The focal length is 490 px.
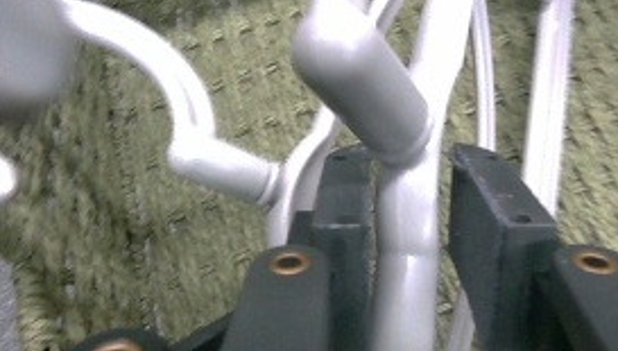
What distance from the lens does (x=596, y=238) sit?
0.581ft

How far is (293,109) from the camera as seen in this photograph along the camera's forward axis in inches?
8.71

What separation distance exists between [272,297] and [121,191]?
17.0cm

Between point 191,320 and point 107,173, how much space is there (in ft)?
0.227

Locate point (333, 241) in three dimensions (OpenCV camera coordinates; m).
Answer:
(0.004, 0.010, 0.077)

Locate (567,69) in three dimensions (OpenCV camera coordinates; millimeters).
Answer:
(111, -45, 196)

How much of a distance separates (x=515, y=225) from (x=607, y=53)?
182mm

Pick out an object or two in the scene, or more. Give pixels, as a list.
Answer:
- hanger [406,209]

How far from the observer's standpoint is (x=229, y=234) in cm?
20.6

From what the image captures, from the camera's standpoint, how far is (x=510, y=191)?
0.082 meters

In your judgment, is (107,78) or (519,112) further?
(107,78)

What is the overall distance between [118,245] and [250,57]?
99 mm

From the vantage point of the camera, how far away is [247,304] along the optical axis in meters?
0.065

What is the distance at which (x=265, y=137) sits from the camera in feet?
0.715

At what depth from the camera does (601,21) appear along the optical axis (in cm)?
21.3

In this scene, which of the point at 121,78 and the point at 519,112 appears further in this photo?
the point at 121,78

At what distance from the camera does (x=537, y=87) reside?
0.196 meters

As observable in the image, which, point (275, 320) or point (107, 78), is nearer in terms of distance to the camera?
point (275, 320)
